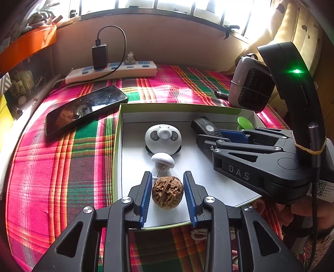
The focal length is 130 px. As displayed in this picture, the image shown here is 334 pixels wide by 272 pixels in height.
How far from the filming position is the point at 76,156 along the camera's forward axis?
0.449ft

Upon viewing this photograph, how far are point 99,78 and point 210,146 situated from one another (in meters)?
0.300

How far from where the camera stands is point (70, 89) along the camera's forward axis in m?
0.246

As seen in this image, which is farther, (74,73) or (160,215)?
(74,73)

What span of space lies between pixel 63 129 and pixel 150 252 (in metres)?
0.200

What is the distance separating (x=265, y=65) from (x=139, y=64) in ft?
1.058

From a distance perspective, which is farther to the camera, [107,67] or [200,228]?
[107,67]

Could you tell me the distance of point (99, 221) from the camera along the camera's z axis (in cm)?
5.8

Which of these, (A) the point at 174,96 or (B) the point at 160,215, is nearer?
(B) the point at 160,215

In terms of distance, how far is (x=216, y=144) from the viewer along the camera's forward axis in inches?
4.94

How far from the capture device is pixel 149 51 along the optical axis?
1.301ft

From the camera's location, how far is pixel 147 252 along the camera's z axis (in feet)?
0.271

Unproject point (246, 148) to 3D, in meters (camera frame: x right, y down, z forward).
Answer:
(0.066, 0.010, 0.093)

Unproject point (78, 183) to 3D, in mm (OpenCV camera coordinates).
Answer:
(-102, 52, 115)

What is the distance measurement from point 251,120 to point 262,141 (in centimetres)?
10.6

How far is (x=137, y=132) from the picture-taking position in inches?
6.87

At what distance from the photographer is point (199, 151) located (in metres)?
0.170
